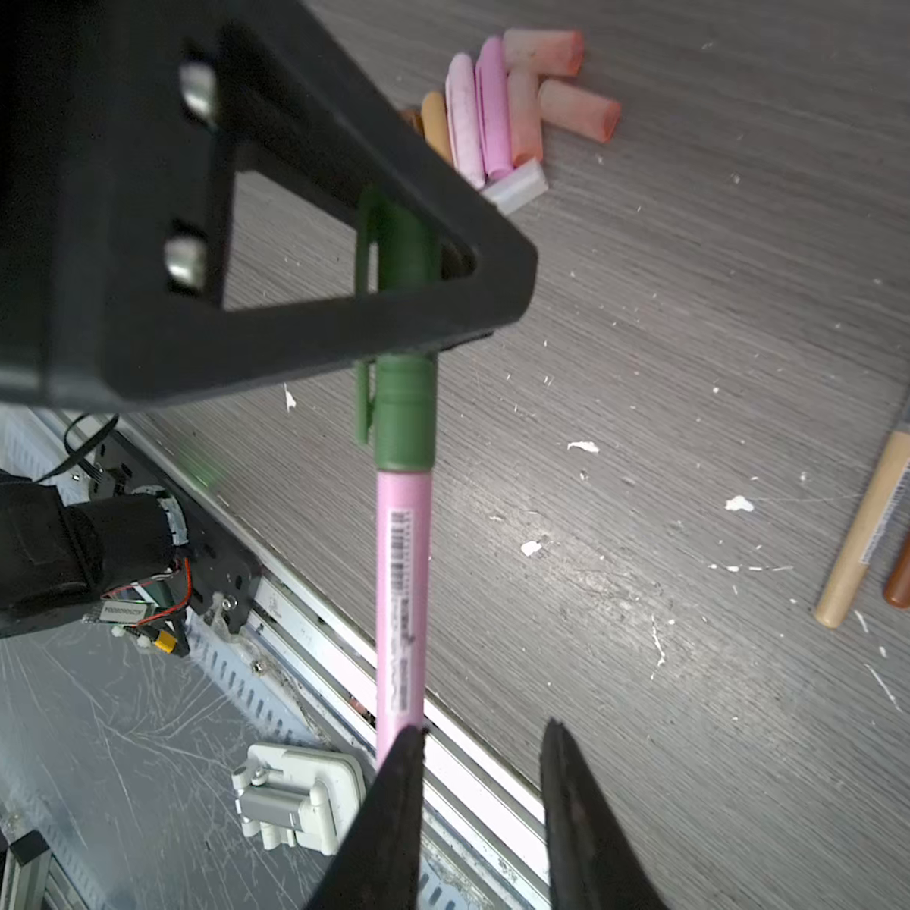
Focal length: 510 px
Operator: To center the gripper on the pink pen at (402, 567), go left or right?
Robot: Left.
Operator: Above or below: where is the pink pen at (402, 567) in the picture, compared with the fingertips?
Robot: Above.
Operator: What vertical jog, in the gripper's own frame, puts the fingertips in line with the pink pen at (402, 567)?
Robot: 0.021 m up.
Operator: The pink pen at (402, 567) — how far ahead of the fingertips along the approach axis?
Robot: About 0.024 m.
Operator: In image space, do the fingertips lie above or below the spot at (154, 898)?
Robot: Above.
